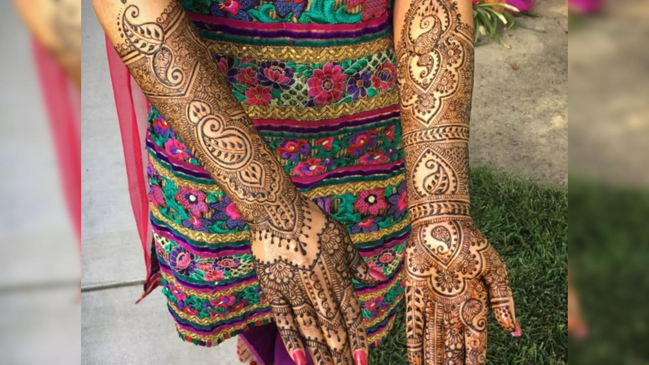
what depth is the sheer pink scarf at 1.59 m.
